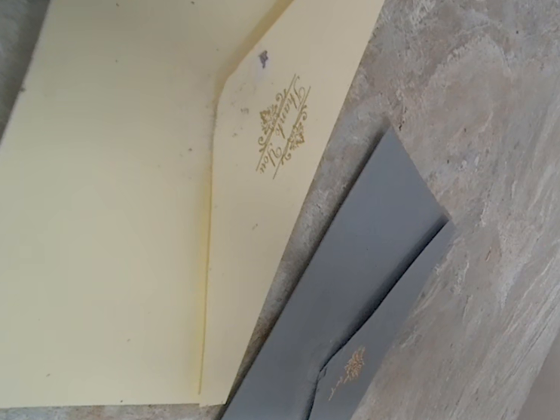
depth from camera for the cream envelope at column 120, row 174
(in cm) 16.7 centimeters
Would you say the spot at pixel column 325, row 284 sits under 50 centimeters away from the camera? Yes
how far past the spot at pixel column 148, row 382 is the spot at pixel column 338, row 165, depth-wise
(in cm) 3.7 centimeters
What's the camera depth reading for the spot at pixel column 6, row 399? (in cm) 16.5 centimeters
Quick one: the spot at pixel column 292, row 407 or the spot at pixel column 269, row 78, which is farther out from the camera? The spot at pixel column 292, row 407
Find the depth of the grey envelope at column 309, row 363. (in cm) 25.6 centimeters
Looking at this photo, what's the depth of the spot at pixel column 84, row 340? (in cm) 17.5 centimeters
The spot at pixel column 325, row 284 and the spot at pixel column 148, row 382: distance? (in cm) 9.1 centimeters
